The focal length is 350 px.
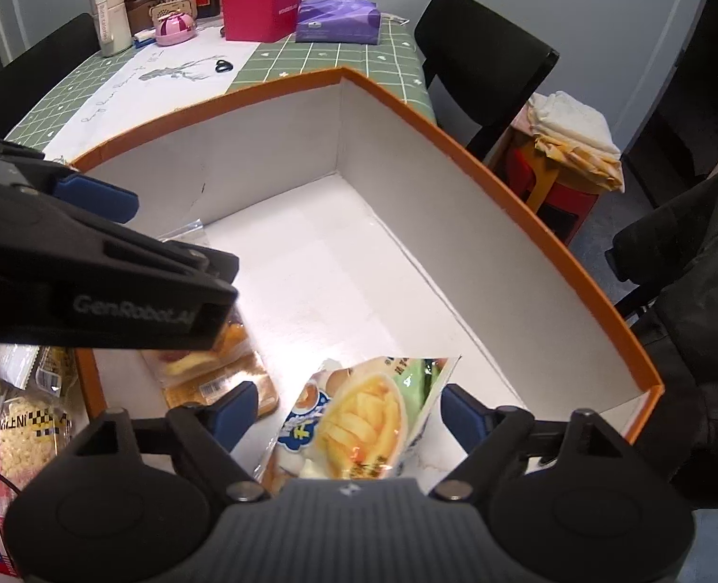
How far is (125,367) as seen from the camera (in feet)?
0.684

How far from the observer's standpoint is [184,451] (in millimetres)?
66

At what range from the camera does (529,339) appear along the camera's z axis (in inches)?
7.63

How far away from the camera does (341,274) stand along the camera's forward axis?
0.268 metres

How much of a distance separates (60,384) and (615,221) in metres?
2.062

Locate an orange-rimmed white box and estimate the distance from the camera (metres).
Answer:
(483, 229), 0.193 metres

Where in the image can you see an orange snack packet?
[224, 387]

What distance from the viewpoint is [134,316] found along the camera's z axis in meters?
0.064

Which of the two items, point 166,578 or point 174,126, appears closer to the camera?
point 166,578

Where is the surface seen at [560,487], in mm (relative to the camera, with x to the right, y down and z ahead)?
(38, 36, 50)

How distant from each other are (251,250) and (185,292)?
0.206 metres

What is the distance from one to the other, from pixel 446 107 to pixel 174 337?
0.894m

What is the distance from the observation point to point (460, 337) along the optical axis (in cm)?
24.9

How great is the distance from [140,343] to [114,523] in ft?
0.136

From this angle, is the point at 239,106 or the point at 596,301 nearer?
the point at 596,301

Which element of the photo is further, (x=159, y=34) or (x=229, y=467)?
(x=159, y=34)

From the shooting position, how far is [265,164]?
0.267 metres

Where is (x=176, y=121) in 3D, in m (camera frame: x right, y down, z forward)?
(-0.119, -0.113, 0.191)

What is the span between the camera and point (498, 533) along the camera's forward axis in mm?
42
